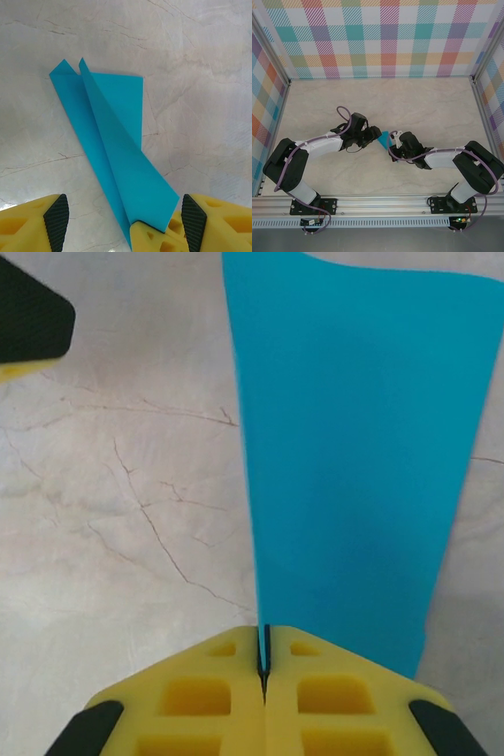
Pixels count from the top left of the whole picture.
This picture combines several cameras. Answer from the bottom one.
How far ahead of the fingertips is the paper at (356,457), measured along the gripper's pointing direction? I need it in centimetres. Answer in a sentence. The forward distance from the fingertips along the gripper's axis to the paper at (356,457) is 4.7 centimetres.
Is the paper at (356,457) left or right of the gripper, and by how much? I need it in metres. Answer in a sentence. Relative to the jaws, the side-to-side position of the paper at (356,457) is 0.025 metres to the right.
